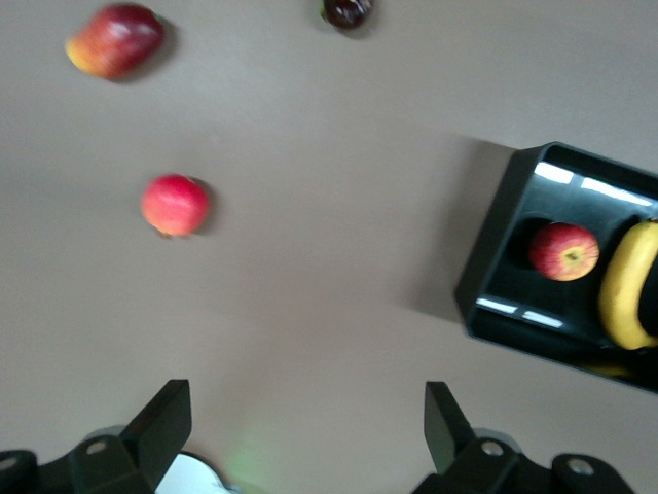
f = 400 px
<question>Keeping the apple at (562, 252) visible while masking the plain red pomegranate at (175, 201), from which side of the image should a card slide in: left or right?</question>
<answer>left</answer>
<question>With a barrier placed midway between the plain red pomegranate and the apple, which side of it in the image, left or right, would the arm reach to grab the apple?</question>
<answer>right</answer>
